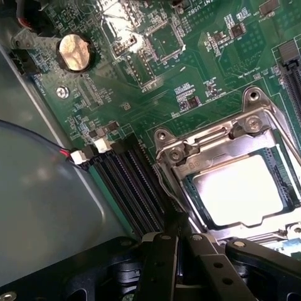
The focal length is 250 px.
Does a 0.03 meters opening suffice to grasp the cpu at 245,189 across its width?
Nope
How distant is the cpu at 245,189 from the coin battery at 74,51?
Approximately 0.127 meters
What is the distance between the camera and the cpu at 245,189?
Approximately 0.142 meters
